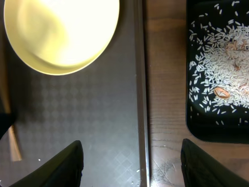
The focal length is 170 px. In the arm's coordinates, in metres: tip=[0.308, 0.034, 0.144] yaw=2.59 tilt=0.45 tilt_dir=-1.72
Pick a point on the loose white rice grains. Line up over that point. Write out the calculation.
Loose white rice grains: pixel (244, 57)
Where the gripper would land: (148, 115)
Error right in the image ≈ 0.120 m
Error up in the image ≈ 0.077 m
Image right, in the arm's axes = (cos(yaw), sin(yaw)) = (cos(2.59), sin(2.59)) = (-0.852, 0.524)
Image up, in the arm's axes = (-sin(yaw), cos(yaw)) = (-0.524, -0.852)
Move = error right · image right + error up · image up = 0.120 · (-0.852, 0.524) + 0.077 · (-0.524, -0.852) = (-0.143, -0.003) m
Goal = tip + move = (0.308, 0.034) + (-0.143, -0.003) = (0.165, 0.031) m
Length of the move = √((-0.143)² + (-0.003)²) = 0.143 m
Lined up to begin with (within 0.02 m)? 0.143 ≥ 0.02, so no
